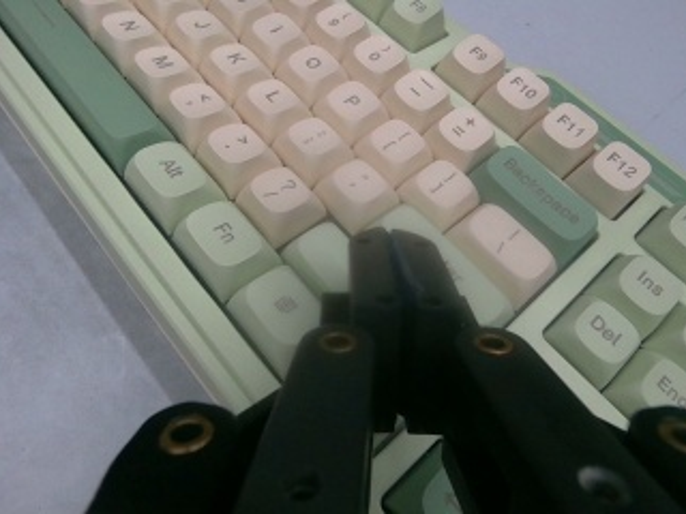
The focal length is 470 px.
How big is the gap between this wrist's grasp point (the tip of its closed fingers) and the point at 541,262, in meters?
0.041

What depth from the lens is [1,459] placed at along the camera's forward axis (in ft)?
0.343

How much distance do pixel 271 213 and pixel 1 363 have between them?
0.249ft

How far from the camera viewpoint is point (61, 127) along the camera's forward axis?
0.420 ft

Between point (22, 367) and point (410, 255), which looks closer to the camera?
point (410, 255)

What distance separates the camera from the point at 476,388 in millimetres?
65

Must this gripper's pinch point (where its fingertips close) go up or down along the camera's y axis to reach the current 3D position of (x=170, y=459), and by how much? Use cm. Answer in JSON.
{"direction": "down", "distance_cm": 1.8}

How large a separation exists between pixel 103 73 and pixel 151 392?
0.293 ft

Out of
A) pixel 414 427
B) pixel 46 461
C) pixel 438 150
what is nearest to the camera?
pixel 414 427

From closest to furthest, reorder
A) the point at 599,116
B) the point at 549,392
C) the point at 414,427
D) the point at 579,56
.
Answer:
the point at 549,392
the point at 414,427
the point at 599,116
the point at 579,56

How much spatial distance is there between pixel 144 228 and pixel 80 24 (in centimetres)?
7.9

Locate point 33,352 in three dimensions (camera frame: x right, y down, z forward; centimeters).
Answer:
(-7.8, 2.4, 11.7)

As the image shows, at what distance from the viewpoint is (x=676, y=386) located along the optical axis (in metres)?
0.107

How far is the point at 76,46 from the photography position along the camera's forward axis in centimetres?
13.5

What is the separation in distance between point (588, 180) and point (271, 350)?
103 millimetres

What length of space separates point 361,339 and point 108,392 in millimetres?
77

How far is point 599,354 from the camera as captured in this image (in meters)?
0.110

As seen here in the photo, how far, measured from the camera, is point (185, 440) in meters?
0.061

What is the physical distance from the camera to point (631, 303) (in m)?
0.115

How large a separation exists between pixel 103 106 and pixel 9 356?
0.225 feet

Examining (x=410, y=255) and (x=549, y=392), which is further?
(x=410, y=255)

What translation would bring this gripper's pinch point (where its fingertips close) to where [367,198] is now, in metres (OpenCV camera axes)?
(-0.004, -0.022, 0.009)

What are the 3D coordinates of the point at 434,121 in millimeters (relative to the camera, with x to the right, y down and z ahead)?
(28, -41, 141)

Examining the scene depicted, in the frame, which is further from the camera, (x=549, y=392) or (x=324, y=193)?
(x=324, y=193)

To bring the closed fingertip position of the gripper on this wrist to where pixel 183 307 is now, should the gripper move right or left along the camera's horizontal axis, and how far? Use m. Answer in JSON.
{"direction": "left", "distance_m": 0.047}

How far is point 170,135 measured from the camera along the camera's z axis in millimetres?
128

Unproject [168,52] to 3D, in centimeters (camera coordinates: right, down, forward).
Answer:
(-5.2, -6.1, 13.9)
